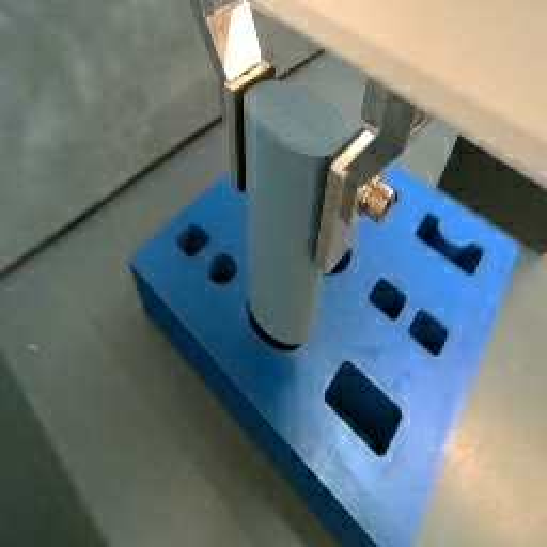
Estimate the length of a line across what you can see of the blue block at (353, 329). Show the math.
Real size ≈ 24.5 cm
Edges: (242, 423), (483, 221)
Size in pixels = sqrt((483 - 242)^2 + (423 - 221)^2) = 314 px
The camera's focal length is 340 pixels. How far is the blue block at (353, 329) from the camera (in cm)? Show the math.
Depth = focal length * real size / size in pixels = 340 * 24.5 / 314 = 26.5 cm
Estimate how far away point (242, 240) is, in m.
0.27
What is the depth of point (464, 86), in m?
0.06
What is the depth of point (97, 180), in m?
0.35
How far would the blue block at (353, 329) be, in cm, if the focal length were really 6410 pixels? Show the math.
Depth = focal length * real size / size in pixels = 6410 * 24.5 / 314 = 500.1 cm
